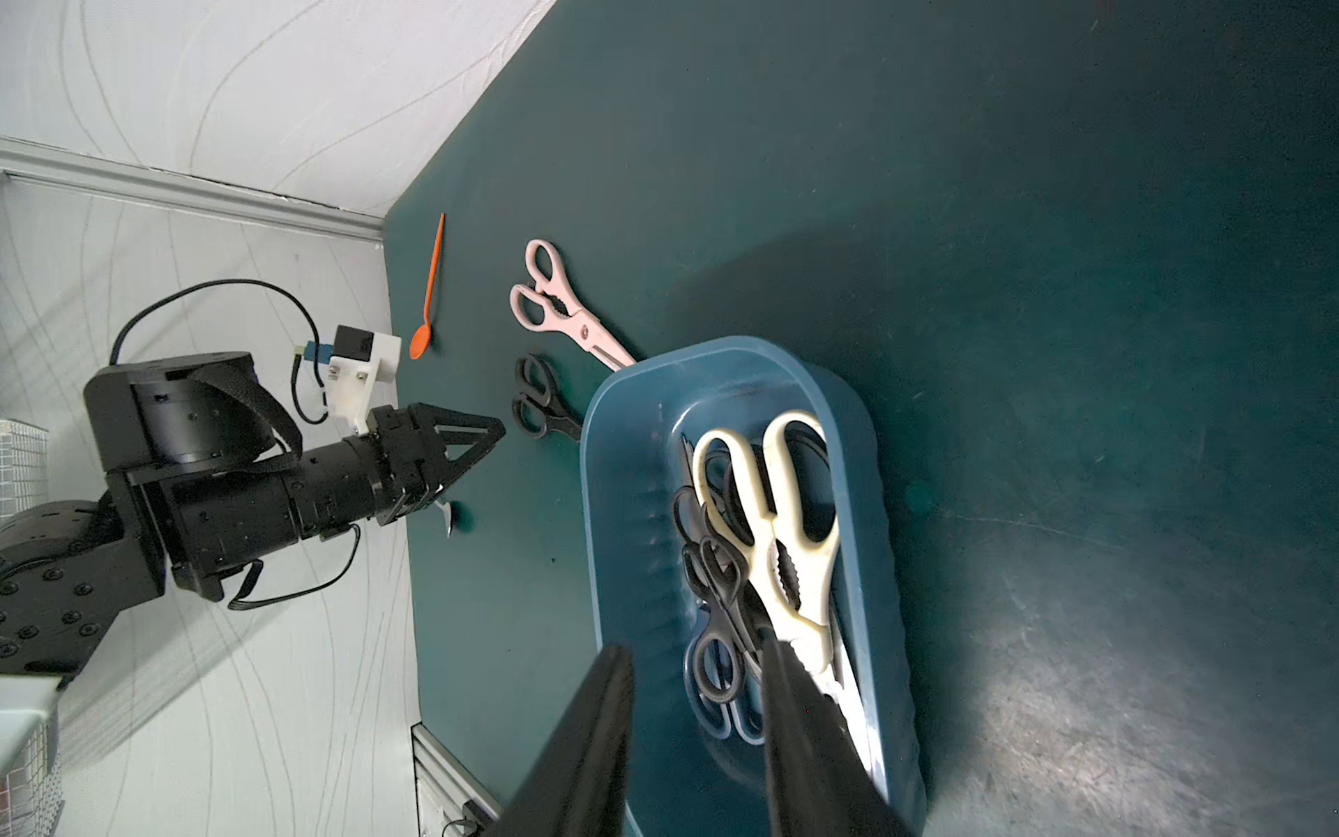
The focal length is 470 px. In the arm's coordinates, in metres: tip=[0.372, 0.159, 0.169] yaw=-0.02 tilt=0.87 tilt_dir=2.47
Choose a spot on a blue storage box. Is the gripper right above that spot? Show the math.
Blue storage box: at (591, 506)
Spot straight below the gripper: (874, 567)
Gap right in the picture ≈ -0.162 m
Gap up in the picture ≈ 0.001 m
Picture right, in the arm's axes = (cos(yaw), sin(yaw)) = (cos(-0.02), sin(-0.02)) = (1.000, -0.020)
Picture up, in the arm's axes = (-sin(yaw), cos(yaw)) = (0.020, 1.000)
Move = gap right * picture right + gap up * picture up = -0.162 * (1.000, -0.020) + 0.001 * (0.020, 1.000) = (-0.162, 0.004) m
New position = tip + move = (0.372, 0.159) + (-0.162, 0.004) = (0.210, 0.163) m
Length of the move = sqrt((-0.162)^2 + 0.004^2) = 0.162 m
Lined up (within 0.02 m)? 0.162 >= 0.02, so no
